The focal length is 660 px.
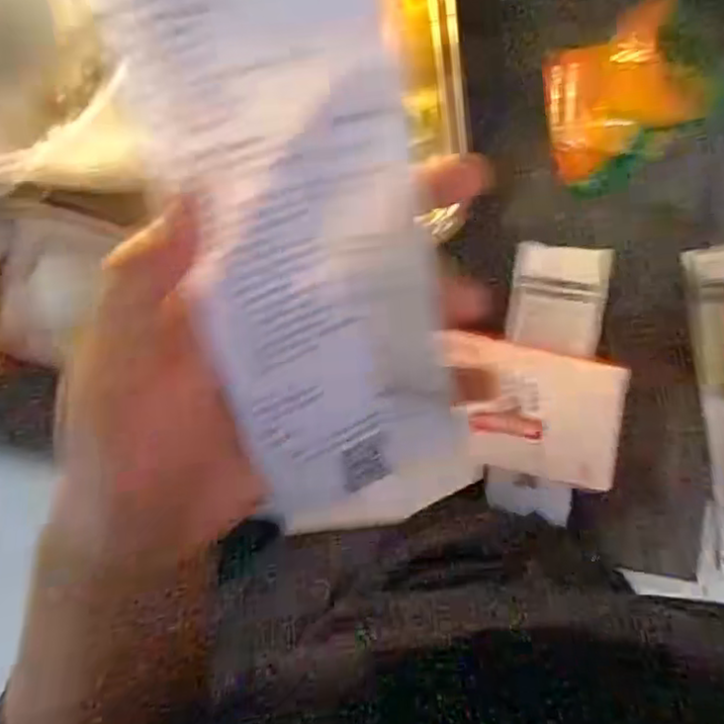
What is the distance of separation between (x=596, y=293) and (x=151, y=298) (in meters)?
0.520

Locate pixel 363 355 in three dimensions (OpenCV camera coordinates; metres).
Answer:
(0.000, -0.003, 0.244)

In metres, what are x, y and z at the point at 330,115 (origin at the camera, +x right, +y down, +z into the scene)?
(-0.010, -0.077, 0.197)

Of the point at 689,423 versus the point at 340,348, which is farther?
the point at 689,423

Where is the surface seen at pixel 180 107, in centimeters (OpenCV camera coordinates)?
(-5.1, -7.2, 18.0)

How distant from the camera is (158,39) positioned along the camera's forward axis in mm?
169

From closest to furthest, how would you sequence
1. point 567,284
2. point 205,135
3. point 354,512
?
point 205,135 < point 354,512 < point 567,284

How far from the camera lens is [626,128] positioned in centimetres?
57.3

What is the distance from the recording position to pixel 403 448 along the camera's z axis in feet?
0.876

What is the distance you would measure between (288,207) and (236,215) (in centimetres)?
1.6

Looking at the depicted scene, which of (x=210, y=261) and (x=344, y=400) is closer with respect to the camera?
(x=210, y=261)

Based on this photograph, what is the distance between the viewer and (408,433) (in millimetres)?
266

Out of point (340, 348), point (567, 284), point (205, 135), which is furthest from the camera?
point (567, 284)

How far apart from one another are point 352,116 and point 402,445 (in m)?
0.129

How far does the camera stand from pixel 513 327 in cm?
65.1

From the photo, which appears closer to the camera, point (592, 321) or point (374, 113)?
point (374, 113)

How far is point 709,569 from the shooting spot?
64.9 centimetres

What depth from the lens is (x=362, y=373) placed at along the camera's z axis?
248 mm

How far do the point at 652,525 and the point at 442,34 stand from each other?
1.690 feet

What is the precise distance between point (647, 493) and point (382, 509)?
49.9cm

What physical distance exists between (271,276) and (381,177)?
48mm

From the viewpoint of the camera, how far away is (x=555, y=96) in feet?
1.947

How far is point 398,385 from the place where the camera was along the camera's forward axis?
0.835ft
